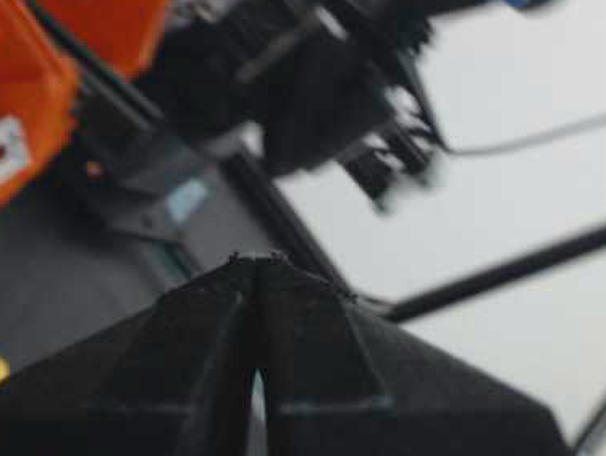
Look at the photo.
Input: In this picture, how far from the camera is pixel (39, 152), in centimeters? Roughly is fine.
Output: 40
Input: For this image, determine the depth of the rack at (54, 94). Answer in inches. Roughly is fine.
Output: 15
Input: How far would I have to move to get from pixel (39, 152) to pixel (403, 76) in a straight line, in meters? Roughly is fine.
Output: 0.19
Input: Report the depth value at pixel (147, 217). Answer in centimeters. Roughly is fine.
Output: 82
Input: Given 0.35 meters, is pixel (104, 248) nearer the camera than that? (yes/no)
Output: No.
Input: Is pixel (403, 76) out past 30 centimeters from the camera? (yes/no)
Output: Yes.
